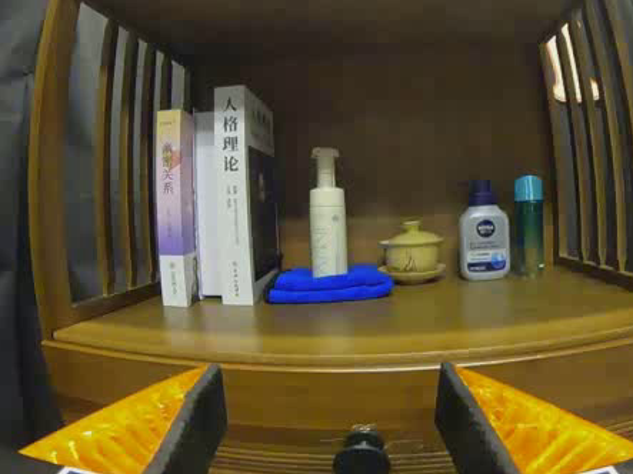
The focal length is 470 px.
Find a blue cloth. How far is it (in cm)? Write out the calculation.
Pixel: (303, 287)
Opposite edges: (270, 288), (392, 280)
Span in the image = sqrt((392 - 270)^2 + (288 - 280)^2) = 122 px
Physical span: about 13.0 cm
Depth = focal length * physical span / span in the image = 470 * 13.0 / 122 = 50.1 cm
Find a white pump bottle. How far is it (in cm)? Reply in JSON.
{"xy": [327, 199], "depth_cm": 55.4}
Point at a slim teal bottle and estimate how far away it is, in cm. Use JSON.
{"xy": [525, 251], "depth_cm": 54.7}
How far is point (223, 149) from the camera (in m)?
0.491
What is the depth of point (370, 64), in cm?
66.8
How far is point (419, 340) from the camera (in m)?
0.328
